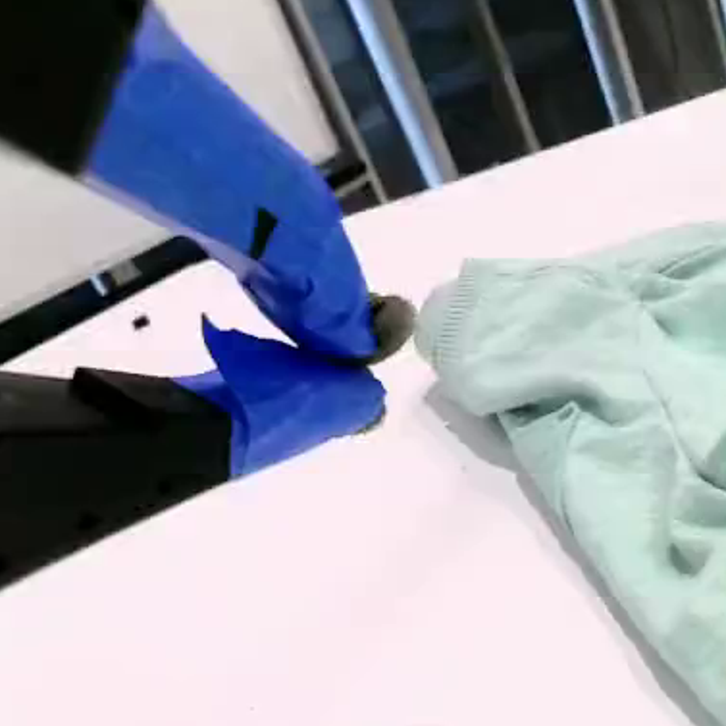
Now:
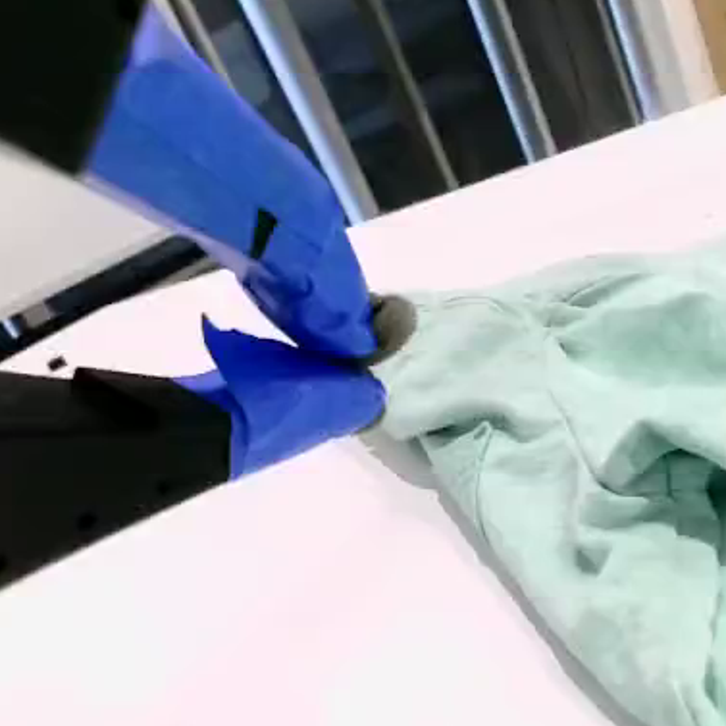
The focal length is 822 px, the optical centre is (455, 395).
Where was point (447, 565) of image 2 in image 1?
[527, 551]
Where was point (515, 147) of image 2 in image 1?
[600, 107]
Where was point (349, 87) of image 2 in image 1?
[433, 44]
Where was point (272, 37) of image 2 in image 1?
out of view
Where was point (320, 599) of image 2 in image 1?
[394, 578]
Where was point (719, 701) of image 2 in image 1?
out of view
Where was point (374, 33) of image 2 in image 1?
out of view
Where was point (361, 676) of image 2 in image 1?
[435, 663]
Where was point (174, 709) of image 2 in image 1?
[248, 680]
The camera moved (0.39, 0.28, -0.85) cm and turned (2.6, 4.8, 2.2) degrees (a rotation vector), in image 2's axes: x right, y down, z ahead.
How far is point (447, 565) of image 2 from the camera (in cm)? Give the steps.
In image 1: (527, 551)
Lens distortion: too large to triangulate
Depth ~ 18.1 cm
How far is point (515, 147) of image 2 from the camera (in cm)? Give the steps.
In image 1: (600, 107)
Lens distortion: too large to triangulate
Depth ~ 215.0 cm
